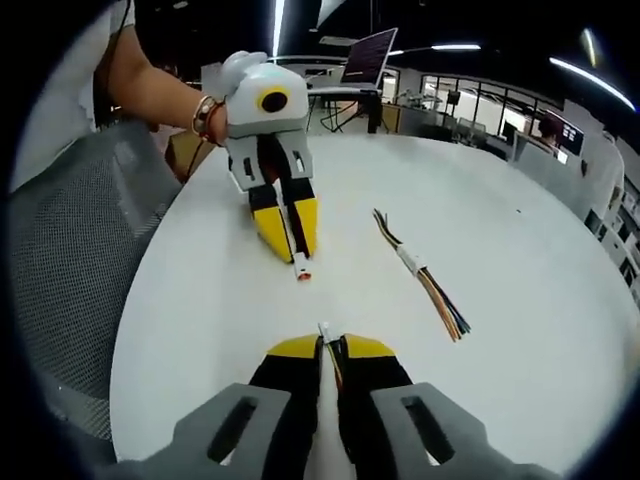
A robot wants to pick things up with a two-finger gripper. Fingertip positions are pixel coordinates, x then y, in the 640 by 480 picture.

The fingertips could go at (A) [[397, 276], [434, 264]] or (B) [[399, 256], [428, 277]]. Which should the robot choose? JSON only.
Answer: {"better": "A", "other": "too_narrow"}

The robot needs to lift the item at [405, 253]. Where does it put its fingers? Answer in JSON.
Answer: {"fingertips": [[399, 272], [426, 261]]}

